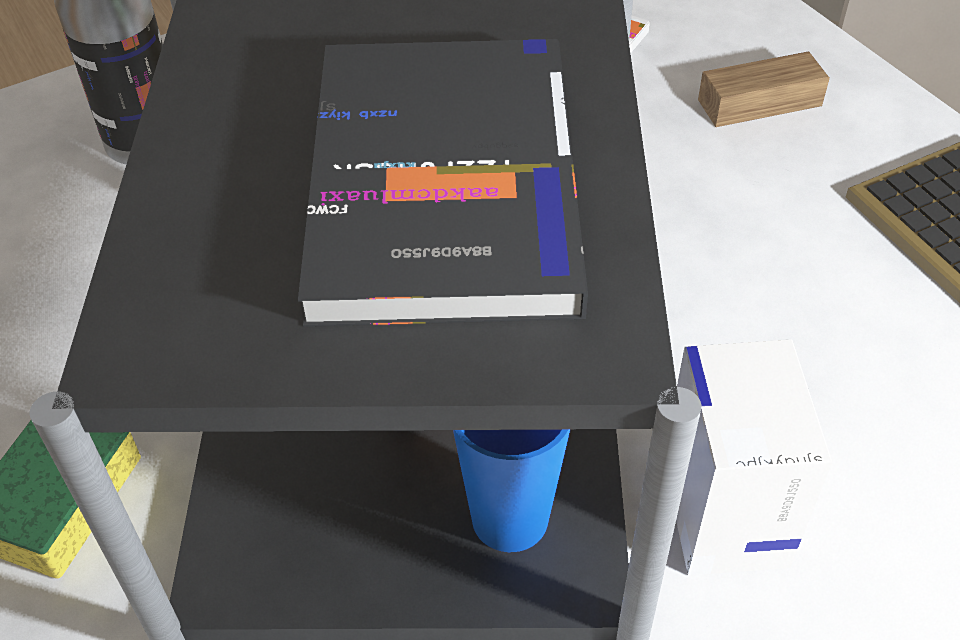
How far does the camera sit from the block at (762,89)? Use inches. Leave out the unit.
36.9
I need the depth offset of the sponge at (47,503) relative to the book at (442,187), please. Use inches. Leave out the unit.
5.3
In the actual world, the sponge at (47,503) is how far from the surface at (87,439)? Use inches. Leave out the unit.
8.1
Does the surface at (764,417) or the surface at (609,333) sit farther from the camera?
surface at (764,417)
